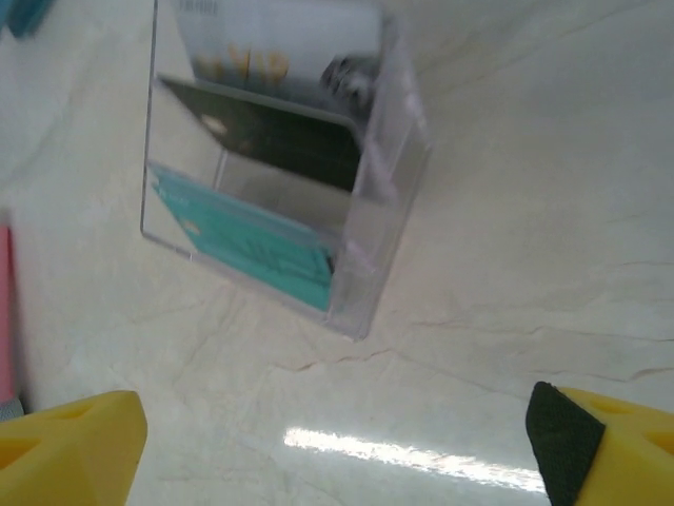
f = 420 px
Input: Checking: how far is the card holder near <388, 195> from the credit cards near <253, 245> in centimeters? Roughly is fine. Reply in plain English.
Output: Taking depth into account, the card holder near <388, 195> and the credit cards near <253, 245> are 6 centimeters apart.
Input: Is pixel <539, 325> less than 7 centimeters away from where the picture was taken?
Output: nope
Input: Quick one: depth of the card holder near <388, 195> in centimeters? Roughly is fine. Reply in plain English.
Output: The distance from the camera to the card holder near <388, 195> is 17 centimeters.
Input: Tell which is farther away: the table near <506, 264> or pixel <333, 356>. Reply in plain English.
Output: Ranking the table near <506, 264> and pixel <333, 356> by depth, the farther comes out as pixel <333, 356>.
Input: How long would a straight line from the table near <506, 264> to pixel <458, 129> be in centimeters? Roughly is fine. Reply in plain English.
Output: Taking depth into account, the table near <506, 264> and pixel <458, 129> are 6 centimeters apart.
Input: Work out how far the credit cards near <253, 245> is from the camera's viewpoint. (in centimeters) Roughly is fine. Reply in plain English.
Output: The credit cards near <253, 245> sits 17 centimeters from the camera.
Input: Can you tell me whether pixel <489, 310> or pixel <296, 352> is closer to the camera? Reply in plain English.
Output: In the comparison between pixel <489, 310> and pixel <296, 352>, the closer to the camera is pixel <489, 310>.
